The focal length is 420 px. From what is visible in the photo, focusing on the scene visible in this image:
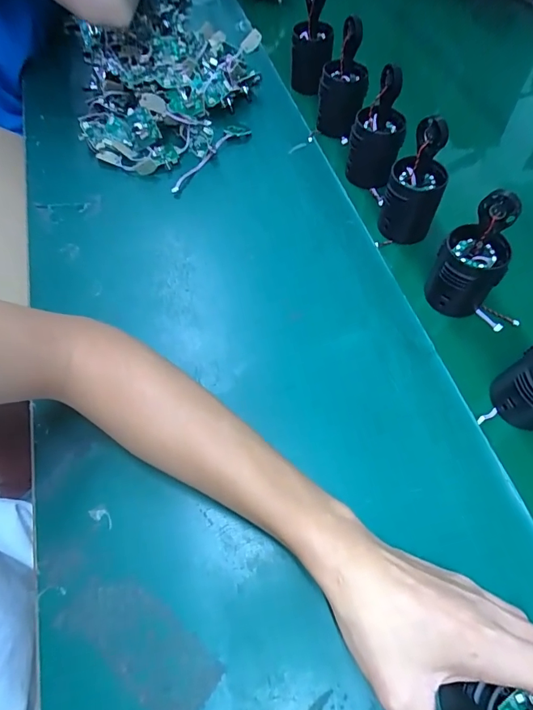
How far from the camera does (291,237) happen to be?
0.47m

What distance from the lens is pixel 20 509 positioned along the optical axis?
39.5 cm

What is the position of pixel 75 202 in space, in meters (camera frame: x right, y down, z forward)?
(-0.209, -0.168, 0.463)

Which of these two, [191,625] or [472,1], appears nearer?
[191,625]

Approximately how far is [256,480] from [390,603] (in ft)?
0.33

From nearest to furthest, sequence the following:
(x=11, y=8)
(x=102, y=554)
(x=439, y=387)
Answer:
(x=102, y=554), (x=439, y=387), (x=11, y=8)

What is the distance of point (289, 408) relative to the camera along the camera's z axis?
0.36 m

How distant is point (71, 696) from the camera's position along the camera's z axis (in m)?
0.26

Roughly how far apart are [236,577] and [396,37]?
4.011 feet

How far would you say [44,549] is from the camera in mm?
293

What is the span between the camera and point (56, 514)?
1.008 ft

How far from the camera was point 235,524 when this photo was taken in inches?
12.11

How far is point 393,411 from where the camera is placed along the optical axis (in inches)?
13.87

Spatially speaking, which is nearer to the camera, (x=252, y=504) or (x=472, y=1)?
(x=252, y=504)

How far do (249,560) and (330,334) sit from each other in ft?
0.68

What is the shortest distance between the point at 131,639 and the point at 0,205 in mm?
631

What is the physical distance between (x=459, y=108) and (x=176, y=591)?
1164 millimetres

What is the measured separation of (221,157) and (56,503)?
0.42 m

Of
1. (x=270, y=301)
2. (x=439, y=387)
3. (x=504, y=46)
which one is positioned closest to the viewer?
(x=439, y=387)

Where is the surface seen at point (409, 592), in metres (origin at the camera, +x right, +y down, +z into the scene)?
(0.080, 0.133, 0.232)

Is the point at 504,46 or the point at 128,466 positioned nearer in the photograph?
the point at 128,466

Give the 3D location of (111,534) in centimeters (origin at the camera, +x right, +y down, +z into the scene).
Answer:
(-11.1, 12.9, 30.0)

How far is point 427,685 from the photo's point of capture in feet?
0.71
